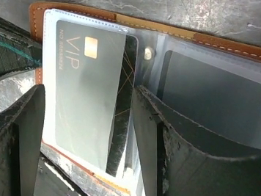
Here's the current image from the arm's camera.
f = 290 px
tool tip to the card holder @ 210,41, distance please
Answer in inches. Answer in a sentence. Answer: The Euclidean distance from the gripper fingertips to the card holder @ 210,41 is 2.5 in.
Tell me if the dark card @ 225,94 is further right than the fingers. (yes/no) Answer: yes
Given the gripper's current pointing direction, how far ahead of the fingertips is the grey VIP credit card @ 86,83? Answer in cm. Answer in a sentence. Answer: The gripper's remaining advance to be level with the grey VIP credit card @ 86,83 is 1.0 cm.
